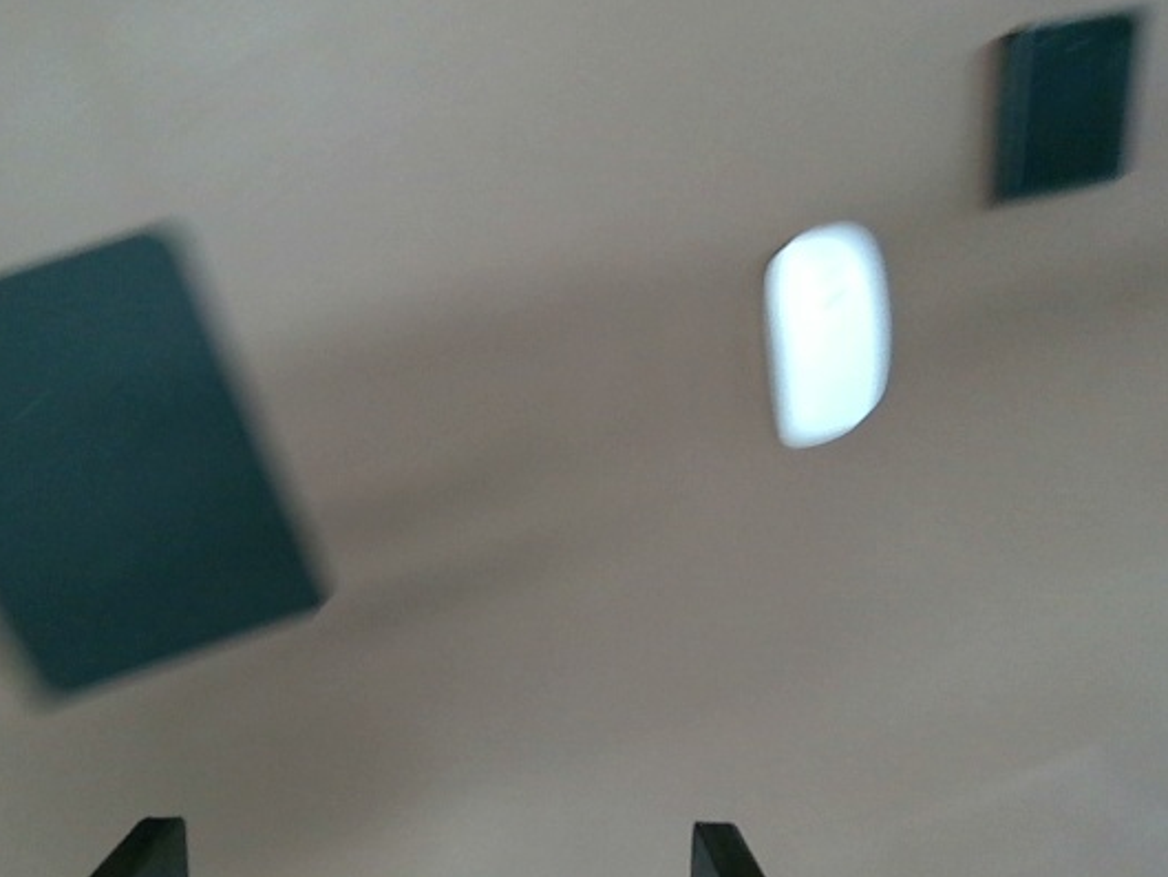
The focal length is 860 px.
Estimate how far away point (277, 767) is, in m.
0.49
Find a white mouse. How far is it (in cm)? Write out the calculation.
Location: (829, 303)
Edges: (823, 226), (834, 438)
Span in the image = sqrt((834 - 823)**2 + (438 - 226)**2) = 212 px
Real span ~ 11.8 cm
Distance from the camera = focal length * real span / span in the image = 860 * 11.8 / 212 = 47.9 cm
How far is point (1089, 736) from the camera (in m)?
0.63
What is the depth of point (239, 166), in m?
0.38
